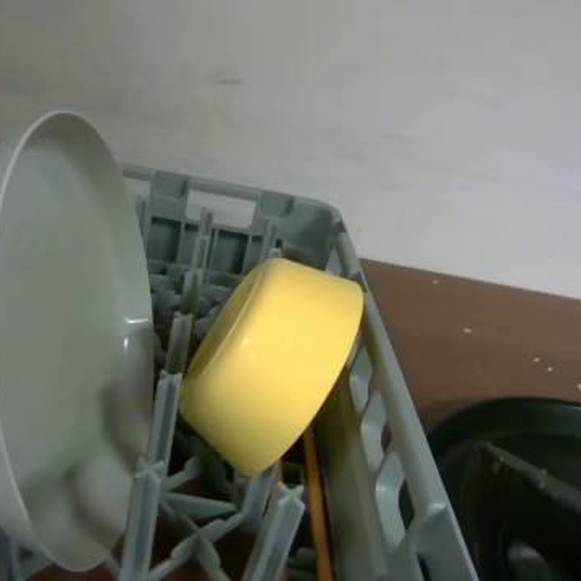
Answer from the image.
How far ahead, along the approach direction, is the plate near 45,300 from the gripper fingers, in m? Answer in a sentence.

Ignoring sideways offset, the plate near 45,300 is ahead of the fingertips along the tool axis by 0.141 metres.

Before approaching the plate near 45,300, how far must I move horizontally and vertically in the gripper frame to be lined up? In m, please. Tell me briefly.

You'd move 0.076 metres left and 0.036 metres down.

